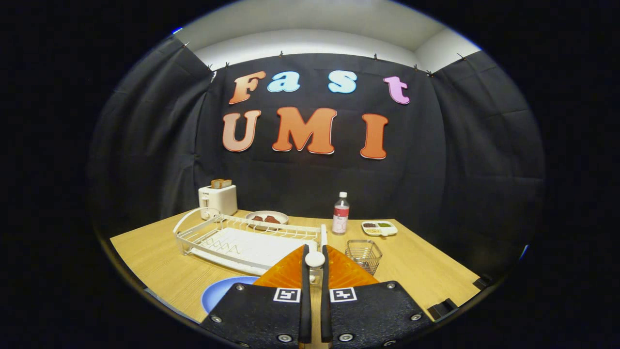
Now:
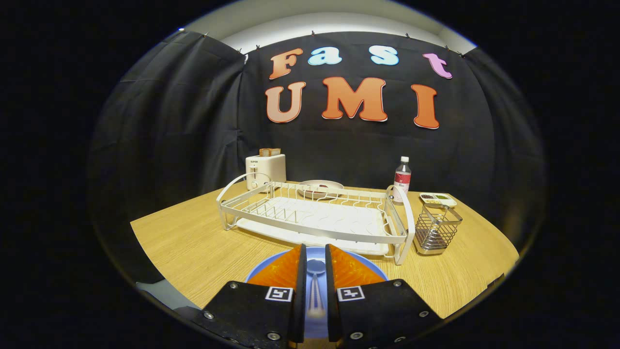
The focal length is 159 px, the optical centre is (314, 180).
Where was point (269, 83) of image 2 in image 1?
[228, 108]
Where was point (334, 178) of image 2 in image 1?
[282, 207]
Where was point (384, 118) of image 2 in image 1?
[331, 151]
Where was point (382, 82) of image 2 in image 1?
[334, 113]
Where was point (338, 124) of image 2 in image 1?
[287, 156]
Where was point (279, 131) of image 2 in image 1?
[233, 159]
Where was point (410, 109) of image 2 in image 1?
[358, 140]
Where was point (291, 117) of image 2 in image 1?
[244, 147]
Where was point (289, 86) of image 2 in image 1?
[246, 114]
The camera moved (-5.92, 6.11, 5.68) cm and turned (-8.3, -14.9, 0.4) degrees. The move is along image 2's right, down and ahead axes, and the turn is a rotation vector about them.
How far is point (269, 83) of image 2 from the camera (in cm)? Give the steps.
Same point in image 1: (228, 108)
Lens distortion: too large to triangulate
Depth ≈ 86.2 cm
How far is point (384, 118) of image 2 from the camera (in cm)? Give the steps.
Same point in image 1: (331, 151)
Lens distortion: too large to triangulate
Depth ≈ 70.7 cm
